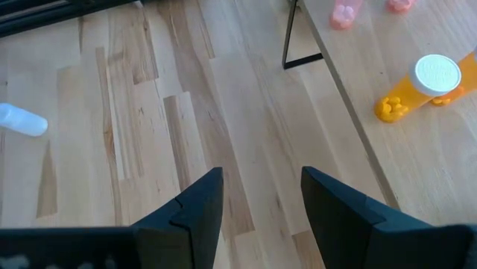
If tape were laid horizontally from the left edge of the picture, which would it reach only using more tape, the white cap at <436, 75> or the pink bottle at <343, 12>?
the white cap
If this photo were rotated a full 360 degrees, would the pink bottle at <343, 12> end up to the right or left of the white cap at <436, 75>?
left
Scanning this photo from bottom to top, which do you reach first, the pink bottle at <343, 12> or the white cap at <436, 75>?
the white cap
